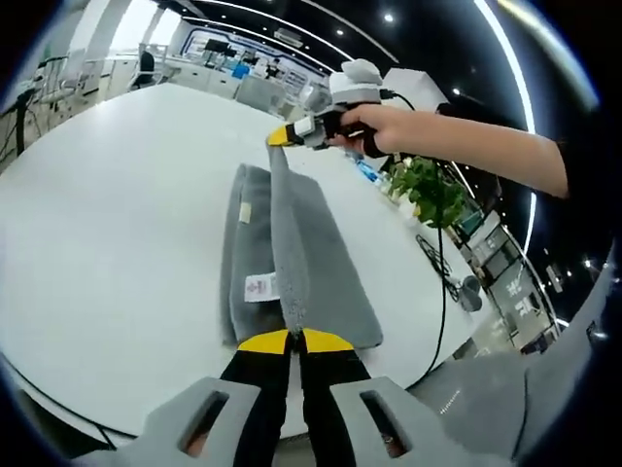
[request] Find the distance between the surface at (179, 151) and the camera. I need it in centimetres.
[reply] It's 30.8 cm away.
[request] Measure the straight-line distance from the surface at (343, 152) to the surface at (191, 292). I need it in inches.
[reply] Best guess: 48.0 in.
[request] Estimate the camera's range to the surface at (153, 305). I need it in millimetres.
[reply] That's 137 mm.
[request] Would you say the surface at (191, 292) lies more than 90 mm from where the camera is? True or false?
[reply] True.
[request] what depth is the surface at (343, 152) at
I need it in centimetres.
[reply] It's 118.4 cm away.
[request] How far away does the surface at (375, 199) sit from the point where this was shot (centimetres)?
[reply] Roughly 75.9 cm.
